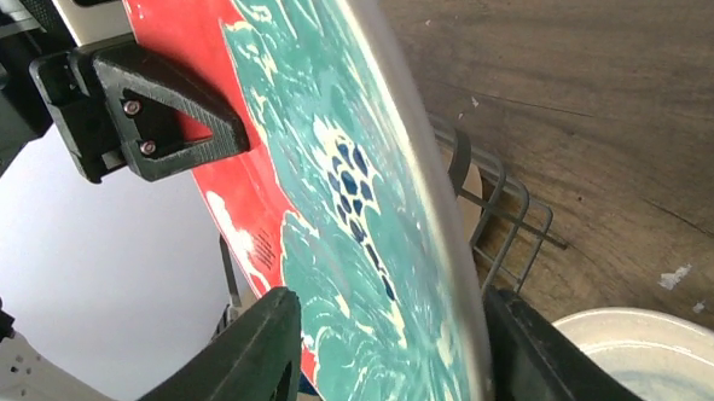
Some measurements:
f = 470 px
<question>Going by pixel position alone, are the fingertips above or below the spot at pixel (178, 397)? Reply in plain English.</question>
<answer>In the photo, the fingertips are above the spot at pixel (178, 397).</answer>
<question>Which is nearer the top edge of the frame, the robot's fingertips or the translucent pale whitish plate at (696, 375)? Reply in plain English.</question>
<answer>The robot's fingertips are nearer the top of the frame than the translucent pale whitish plate at (696, 375).</answer>
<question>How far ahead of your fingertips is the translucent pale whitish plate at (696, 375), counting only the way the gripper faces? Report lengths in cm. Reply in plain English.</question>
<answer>Looking down the gripper's axis, the fingertips are behind the translucent pale whitish plate at (696, 375) by 6.6 cm.</answer>
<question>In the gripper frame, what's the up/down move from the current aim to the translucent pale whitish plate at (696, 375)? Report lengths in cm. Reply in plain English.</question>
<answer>The gripper's vertical error to the translucent pale whitish plate at (696, 375), expressed in its own frame, is 9.8 cm down.</answer>
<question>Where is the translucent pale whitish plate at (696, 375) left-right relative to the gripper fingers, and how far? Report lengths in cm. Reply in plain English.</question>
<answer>The side-to-side move that centers the gripper on the translucent pale whitish plate at (696, 375) is 12.8 cm to the right.</answer>
